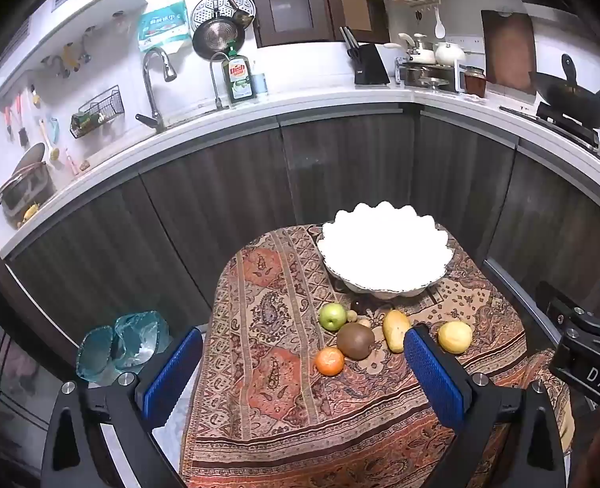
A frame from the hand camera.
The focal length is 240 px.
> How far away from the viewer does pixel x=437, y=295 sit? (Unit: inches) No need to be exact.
17 inches.
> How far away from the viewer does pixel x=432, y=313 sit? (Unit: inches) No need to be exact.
16 inches.
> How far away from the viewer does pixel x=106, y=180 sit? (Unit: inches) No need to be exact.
20 inches.
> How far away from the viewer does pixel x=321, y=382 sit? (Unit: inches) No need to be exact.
13 inches.
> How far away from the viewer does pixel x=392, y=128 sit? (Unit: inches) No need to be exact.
26 inches.
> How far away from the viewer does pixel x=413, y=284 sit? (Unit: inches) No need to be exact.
16 inches.
